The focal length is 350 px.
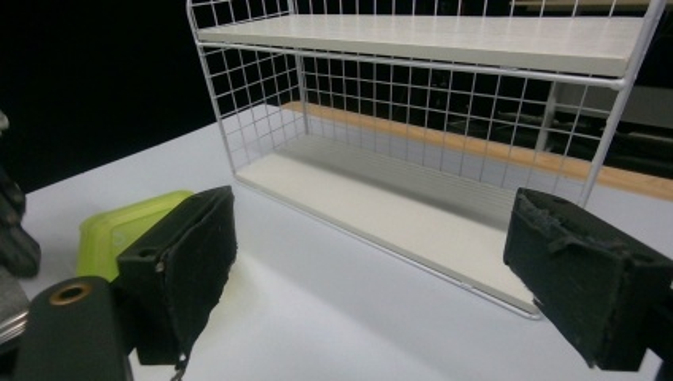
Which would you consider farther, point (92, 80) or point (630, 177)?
point (92, 80)

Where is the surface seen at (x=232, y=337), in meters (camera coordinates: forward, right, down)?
(0.280, -0.084, 0.119)

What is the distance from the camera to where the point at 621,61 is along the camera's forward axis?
0.609ft

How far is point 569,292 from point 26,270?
35.0 cm

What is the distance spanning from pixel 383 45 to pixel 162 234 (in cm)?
23.7

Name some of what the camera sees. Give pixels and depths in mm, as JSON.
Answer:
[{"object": "lid", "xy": [119, 227], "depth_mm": 347}]

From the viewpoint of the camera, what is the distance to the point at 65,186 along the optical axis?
0.516m

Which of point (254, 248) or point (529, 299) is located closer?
point (529, 299)

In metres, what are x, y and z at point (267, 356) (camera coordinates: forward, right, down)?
(0.265, -0.052, 0.127)

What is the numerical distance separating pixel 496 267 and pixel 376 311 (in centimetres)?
11.3

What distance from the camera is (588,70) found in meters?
0.195

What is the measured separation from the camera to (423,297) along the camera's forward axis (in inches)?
11.84

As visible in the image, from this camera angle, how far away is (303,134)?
585 millimetres

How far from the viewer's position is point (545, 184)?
41.2 cm

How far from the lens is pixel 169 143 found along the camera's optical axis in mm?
623

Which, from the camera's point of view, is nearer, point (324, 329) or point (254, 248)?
point (324, 329)

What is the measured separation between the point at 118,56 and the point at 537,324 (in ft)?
3.333

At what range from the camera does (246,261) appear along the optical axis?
1.165 ft
